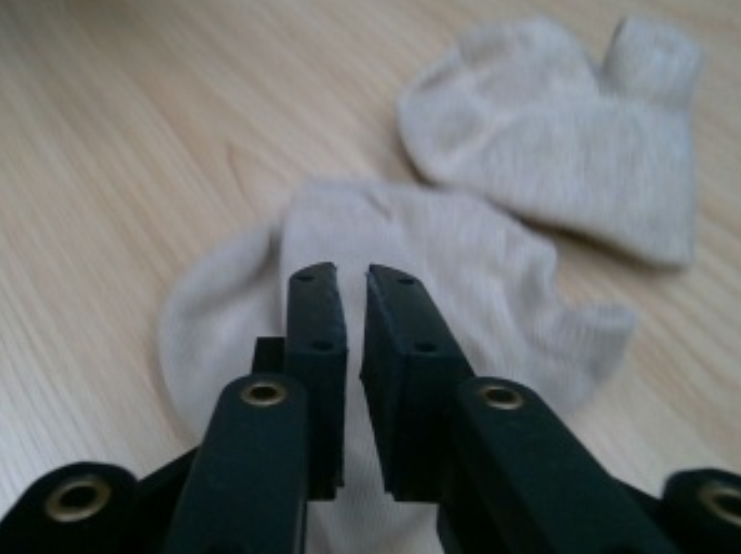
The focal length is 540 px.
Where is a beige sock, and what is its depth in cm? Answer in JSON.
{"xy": [537, 131], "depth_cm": 16.2}
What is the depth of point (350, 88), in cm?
19.7
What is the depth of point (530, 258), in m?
0.131
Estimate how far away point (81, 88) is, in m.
0.189
